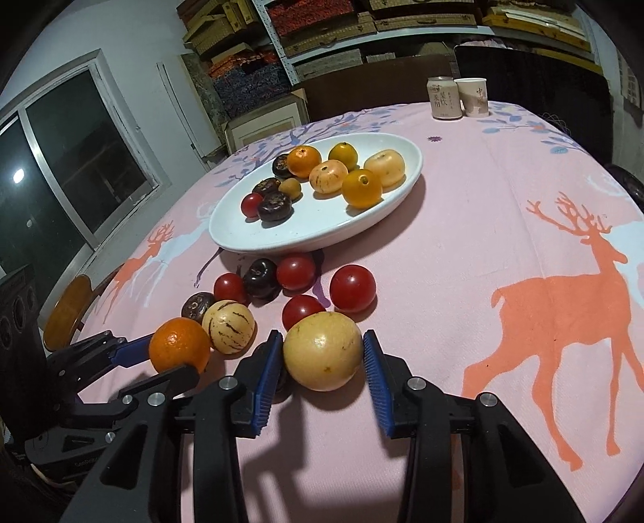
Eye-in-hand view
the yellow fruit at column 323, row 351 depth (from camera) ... 11 cm
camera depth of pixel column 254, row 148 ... 63 cm
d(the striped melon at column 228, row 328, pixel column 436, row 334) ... 14 cm
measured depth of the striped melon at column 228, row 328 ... 16 cm
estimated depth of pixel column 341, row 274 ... 16 cm
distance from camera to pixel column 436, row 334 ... 13 cm
